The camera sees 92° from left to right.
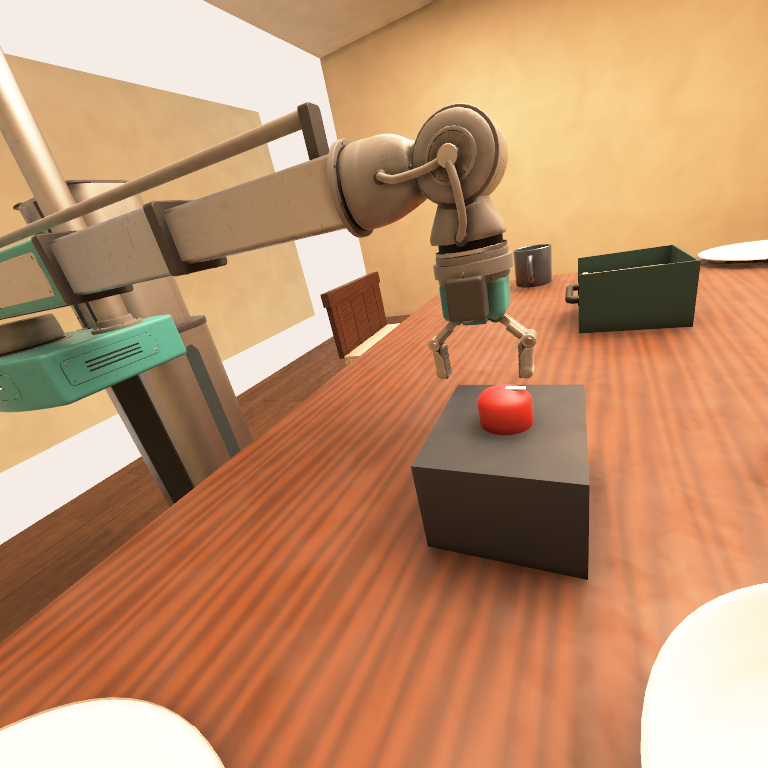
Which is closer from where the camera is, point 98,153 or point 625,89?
point 625,89

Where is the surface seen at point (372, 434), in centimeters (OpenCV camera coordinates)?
(-1.3, 5.8, 42.3)

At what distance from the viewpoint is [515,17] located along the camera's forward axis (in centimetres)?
300.7

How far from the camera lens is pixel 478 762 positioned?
0.510ft

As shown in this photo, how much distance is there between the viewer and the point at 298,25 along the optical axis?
309.0 centimetres

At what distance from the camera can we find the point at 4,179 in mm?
2667

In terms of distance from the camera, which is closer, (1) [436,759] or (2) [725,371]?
(1) [436,759]

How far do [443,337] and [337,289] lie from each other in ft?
4.573

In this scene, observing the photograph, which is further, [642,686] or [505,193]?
[505,193]

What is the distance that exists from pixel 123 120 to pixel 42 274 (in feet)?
13.460

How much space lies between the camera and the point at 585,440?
0.224 m

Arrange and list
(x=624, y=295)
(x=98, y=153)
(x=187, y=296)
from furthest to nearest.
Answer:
(x=187, y=296)
(x=98, y=153)
(x=624, y=295)

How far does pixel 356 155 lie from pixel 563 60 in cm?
392.4

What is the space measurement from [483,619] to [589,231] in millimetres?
4020

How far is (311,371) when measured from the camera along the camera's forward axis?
10.837 feet

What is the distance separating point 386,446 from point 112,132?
4.429 meters

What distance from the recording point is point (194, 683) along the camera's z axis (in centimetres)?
20.9

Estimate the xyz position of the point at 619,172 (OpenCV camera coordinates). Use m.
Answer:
(2.014, -1.809, 3.157)

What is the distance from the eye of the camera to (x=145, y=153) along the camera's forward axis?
354.6cm

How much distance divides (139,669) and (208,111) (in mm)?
5419

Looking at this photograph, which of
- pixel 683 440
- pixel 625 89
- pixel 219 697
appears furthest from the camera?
pixel 625 89

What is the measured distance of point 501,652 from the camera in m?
0.192

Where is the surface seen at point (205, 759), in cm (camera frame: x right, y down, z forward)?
(-7.9, 16.6, 16.3)
